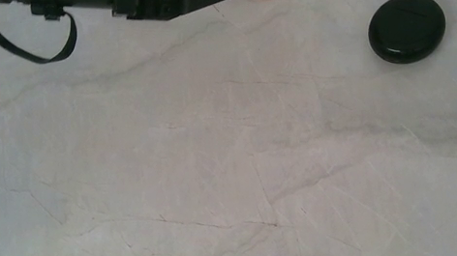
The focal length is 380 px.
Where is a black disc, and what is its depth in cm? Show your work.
Position in the image: (407, 27)
Edges: (369, 28), (444, 28)
Apparent size = 444 - 369 = 75 px
Actual size ≈ 4.8 cm
Depth = focal length × actual size / apparent size = 380 × 4.8 / 75 = 24.3 cm
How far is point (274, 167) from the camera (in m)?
0.290
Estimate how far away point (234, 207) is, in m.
0.295
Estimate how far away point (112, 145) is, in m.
0.354
